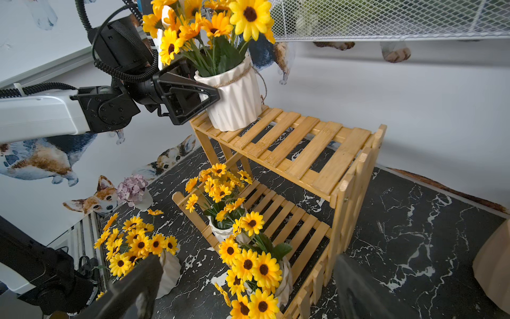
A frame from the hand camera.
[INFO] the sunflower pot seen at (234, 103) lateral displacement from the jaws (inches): left by 0.8
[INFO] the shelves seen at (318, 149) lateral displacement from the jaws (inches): right by 3.1
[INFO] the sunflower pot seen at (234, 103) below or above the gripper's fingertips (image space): above
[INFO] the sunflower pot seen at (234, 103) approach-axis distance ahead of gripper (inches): 7.8
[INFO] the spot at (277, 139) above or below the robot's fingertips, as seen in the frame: above
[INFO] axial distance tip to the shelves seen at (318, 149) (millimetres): 127
